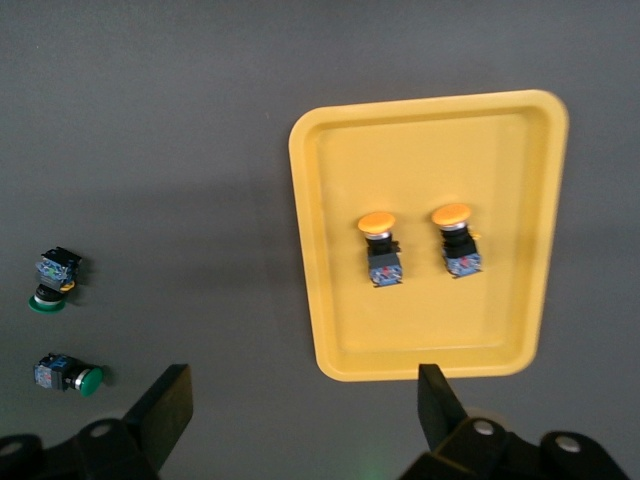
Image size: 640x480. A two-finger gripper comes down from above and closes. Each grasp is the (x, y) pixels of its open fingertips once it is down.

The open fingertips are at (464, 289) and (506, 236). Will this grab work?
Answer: No

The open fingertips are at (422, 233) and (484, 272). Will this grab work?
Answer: Yes

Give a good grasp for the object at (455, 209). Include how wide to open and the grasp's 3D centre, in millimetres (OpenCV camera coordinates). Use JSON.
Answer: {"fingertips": [[430, 245], [484, 228]], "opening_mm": 61, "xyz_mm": [151, -5, 436]}

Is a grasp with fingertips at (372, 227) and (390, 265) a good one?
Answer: No

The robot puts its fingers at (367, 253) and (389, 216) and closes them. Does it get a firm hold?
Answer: No

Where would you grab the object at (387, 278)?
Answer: [[357, 251], [408, 241]]

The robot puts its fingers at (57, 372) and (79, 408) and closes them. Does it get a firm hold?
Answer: No

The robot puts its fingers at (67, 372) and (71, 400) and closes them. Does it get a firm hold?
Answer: No

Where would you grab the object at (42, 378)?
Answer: [[79, 355], [98, 393]]

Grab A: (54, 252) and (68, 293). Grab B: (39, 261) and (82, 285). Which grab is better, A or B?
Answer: B

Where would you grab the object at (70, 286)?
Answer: [[35, 273], [87, 292]]

